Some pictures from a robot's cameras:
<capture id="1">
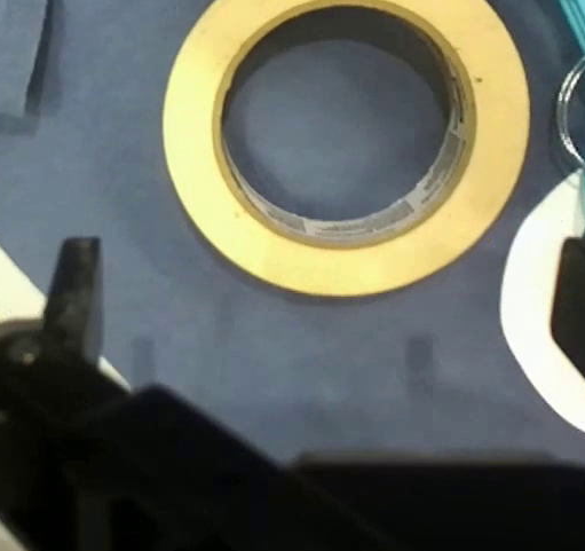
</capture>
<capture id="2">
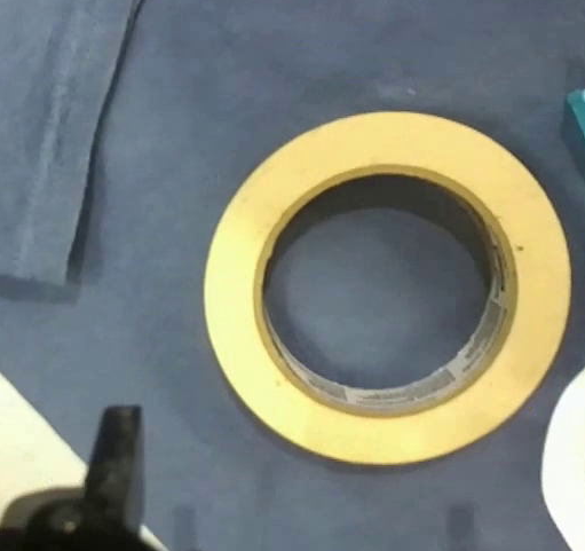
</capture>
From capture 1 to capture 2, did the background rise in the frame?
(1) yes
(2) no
2
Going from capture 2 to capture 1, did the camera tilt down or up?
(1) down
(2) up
1
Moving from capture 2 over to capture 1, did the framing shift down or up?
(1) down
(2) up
1
